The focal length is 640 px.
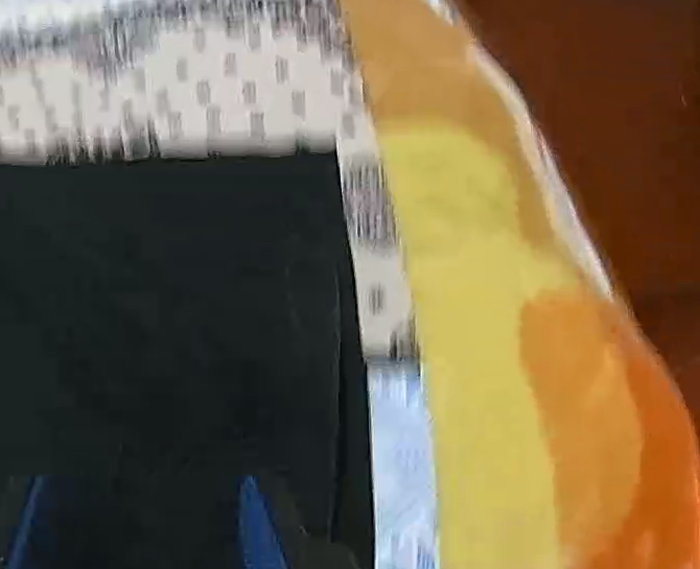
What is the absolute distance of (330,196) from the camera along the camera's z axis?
0.824ft

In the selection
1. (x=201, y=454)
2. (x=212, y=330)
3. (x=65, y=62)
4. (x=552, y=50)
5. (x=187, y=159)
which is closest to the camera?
(x=201, y=454)

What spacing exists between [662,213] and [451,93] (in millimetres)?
835

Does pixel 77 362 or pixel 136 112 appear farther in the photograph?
pixel 136 112

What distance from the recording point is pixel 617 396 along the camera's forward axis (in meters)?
0.217

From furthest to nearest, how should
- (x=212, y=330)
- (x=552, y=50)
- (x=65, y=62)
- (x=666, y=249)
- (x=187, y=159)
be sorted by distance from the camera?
(x=552, y=50) → (x=666, y=249) → (x=65, y=62) → (x=187, y=159) → (x=212, y=330)

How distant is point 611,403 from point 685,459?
0.044 m

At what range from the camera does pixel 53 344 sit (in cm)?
18.8

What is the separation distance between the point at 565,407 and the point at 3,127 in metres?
0.267

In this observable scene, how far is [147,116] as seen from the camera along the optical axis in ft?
0.893

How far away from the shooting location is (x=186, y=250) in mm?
222

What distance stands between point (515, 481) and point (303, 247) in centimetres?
10.9

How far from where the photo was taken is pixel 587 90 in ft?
3.783

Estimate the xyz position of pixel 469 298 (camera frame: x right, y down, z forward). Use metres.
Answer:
(0.044, 0.004, 0.233)

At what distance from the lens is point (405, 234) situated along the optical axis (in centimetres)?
24.8

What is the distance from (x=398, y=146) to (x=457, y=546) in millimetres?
165

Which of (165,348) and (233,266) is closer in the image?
(165,348)

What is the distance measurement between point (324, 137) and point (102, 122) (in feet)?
0.327

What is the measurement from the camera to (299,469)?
183mm

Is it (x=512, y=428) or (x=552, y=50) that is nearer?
(x=512, y=428)

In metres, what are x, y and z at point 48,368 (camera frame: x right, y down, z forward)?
(-0.092, 0.026, 0.183)

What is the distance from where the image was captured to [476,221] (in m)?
0.265

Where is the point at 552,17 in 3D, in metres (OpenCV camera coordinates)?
(0.478, -0.571, 1.289)
